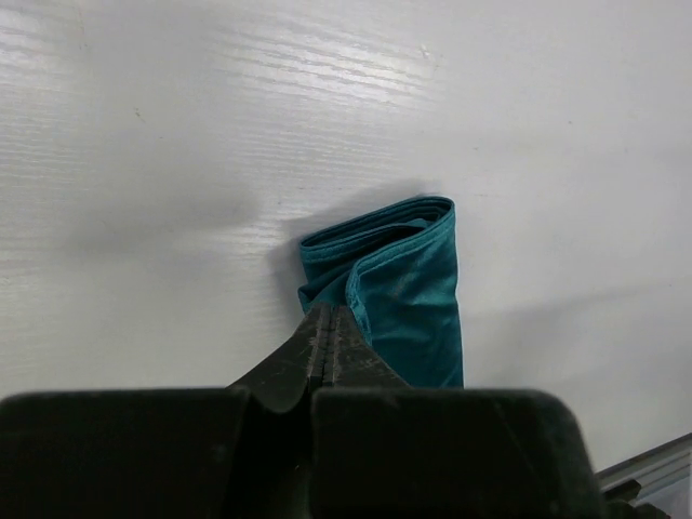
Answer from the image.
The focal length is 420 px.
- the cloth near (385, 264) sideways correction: right 0.9 inches
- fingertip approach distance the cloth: 1.9 inches
